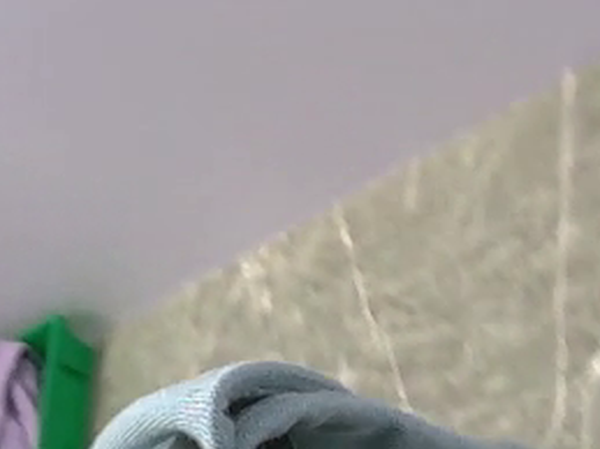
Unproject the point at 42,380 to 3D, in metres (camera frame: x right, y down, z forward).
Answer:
(-0.289, 0.176, 1.004)

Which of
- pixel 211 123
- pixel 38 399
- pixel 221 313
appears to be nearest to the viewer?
pixel 211 123

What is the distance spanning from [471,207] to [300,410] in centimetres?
64.9

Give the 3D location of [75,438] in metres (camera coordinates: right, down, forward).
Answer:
(-0.239, 0.227, 0.943)

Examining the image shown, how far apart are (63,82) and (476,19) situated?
0.334 m

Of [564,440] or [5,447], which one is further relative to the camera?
[5,447]

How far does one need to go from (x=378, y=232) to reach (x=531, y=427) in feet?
0.833

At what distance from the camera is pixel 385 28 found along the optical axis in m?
0.735

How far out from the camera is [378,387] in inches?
28.95

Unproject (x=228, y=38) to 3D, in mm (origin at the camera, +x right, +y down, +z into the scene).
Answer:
(-57, -145, 732)

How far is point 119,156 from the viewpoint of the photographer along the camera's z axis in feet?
2.717

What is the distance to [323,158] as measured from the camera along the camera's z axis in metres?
0.844

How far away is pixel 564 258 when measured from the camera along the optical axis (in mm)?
685

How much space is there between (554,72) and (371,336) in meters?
0.266

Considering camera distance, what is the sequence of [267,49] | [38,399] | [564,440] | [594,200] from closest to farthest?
1. [564,440]
2. [594,200]
3. [267,49]
4. [38,399]

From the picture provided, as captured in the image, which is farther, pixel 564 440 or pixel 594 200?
pixel 594 200

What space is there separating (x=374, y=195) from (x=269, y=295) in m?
0.137

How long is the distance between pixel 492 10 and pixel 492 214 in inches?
6.23

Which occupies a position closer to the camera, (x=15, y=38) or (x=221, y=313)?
(x=15, y=38)

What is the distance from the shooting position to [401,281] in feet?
2.547

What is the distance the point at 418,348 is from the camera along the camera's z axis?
0.729 m

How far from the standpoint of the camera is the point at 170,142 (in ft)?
2.683

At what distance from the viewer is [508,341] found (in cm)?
67.7
